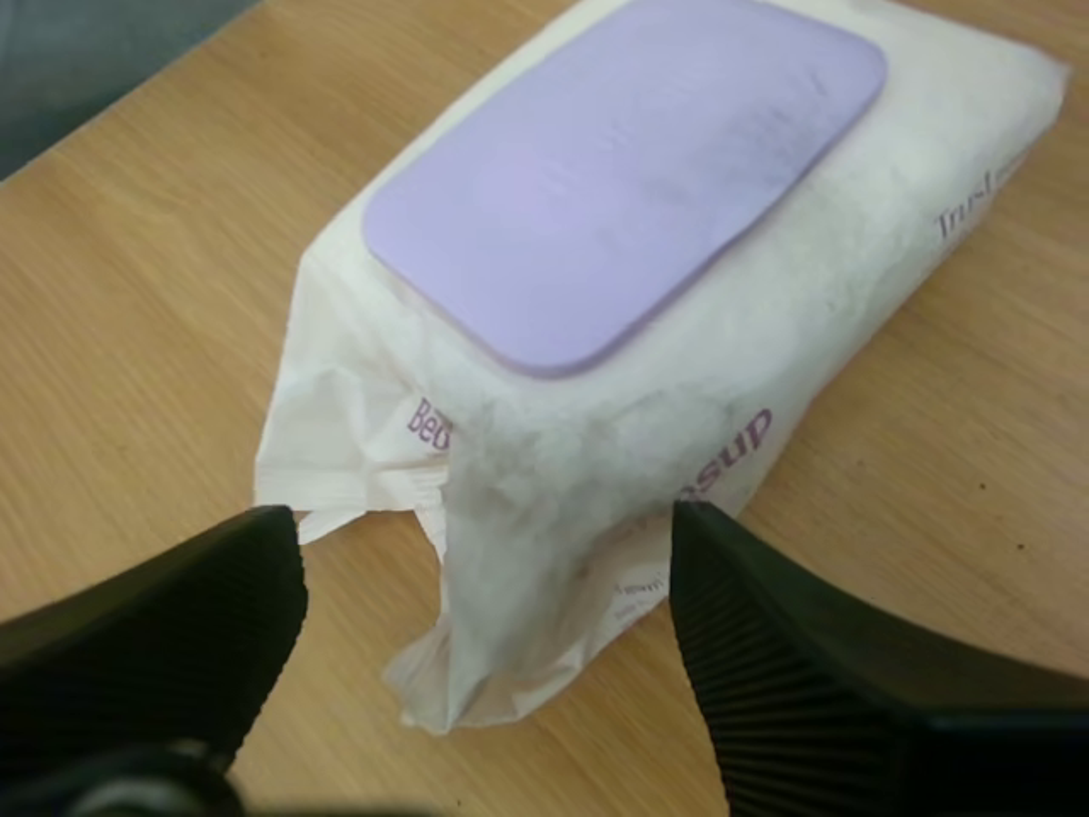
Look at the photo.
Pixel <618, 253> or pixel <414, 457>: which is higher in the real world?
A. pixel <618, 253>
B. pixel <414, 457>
A
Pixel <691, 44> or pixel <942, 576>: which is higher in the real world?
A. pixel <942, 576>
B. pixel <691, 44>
B
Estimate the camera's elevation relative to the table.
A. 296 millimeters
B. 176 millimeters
B
